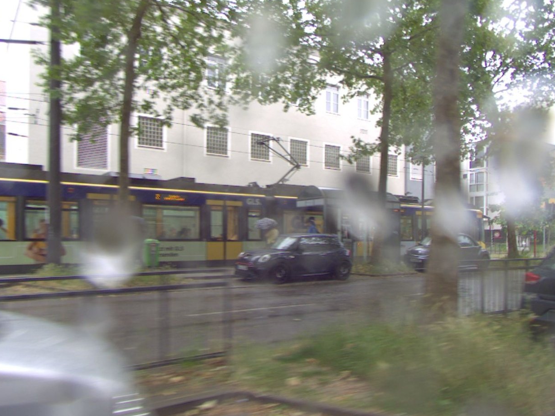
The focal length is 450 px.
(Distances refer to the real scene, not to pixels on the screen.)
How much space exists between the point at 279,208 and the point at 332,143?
14.3 metres

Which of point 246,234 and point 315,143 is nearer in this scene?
point 246,234

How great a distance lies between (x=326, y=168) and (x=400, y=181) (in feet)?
25.2

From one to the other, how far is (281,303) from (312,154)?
21.6 m

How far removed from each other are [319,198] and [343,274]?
3.50 meters

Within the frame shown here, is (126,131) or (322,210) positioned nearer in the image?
(126,131)

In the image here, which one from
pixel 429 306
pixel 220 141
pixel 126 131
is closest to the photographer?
pixel 429 306

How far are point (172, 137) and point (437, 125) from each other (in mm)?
20149

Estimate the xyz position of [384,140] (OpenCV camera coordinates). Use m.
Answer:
(3.66, -2.24, 16.10)

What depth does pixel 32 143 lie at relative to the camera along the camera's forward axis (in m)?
19.5

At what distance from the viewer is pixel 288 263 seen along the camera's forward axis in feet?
42.9

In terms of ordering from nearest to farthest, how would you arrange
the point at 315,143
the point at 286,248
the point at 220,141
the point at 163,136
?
the point at 286,248
the point at 163,136
the point at 220,141
the point at 315,143

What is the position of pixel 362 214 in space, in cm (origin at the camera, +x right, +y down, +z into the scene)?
(330, 26, 1790)

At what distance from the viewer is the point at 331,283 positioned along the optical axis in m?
12.6

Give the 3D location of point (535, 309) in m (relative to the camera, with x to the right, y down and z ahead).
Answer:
(3.34, 1.28, 6.15)

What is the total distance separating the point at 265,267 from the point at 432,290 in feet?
25.7

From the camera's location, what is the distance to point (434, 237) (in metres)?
5.14

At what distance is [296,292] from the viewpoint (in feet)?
34.2

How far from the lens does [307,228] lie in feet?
55.9

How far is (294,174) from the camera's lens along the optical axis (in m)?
29.0

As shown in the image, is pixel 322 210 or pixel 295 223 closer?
pixel 322 210

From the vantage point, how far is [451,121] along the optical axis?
524 centimetres

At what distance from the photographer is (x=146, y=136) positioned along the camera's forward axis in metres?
23.0
